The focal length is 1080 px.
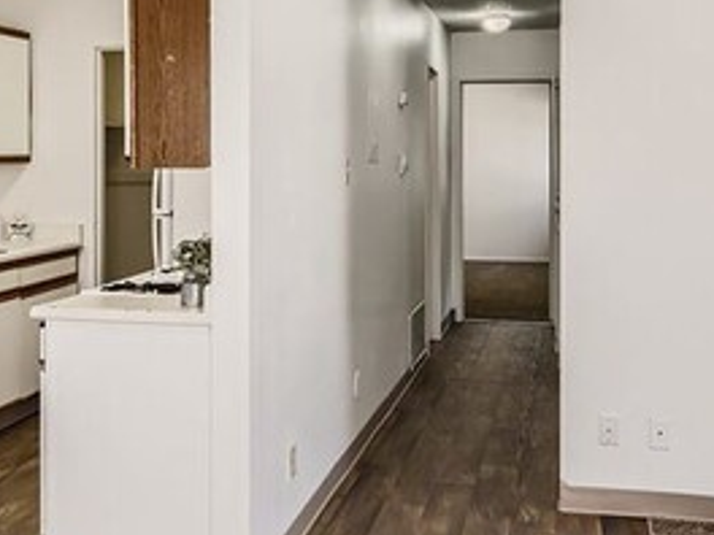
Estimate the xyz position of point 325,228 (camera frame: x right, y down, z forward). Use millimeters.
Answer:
(-131, -159, 4341)

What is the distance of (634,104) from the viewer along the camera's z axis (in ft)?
14.1

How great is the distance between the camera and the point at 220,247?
3290 millimetres

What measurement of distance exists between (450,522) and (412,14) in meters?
3.52

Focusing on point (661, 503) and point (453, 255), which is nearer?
point (661, 503)

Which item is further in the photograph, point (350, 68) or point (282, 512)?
point (350, 68)

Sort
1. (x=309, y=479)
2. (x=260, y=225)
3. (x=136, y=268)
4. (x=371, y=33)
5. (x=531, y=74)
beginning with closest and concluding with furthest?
(x=260, y=225) → (x=309, y=479) → (x=371, y=33) → (x=136, y=268) → (x=531, y=74)

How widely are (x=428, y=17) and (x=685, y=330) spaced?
149 inches

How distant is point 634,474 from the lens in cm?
442

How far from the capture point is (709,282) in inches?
170

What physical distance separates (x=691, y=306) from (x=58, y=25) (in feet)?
12.3

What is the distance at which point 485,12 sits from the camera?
772cm

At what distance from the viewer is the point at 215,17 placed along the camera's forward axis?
3271mm

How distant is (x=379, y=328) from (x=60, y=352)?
237 cm

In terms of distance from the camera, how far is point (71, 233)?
19.8 ft

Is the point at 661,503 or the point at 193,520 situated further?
the point at 661,503

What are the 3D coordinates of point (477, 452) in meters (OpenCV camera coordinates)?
(0.54, 0.86, 5.28)

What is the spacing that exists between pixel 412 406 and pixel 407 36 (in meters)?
2.18

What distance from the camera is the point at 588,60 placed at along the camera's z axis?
170 inches

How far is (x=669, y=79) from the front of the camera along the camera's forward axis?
4.28 metres

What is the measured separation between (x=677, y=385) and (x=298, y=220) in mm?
1605

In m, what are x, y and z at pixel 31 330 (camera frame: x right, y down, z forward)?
(-1.69, 0.33, 5.47)

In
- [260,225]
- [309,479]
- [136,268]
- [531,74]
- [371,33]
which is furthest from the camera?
[531,74]
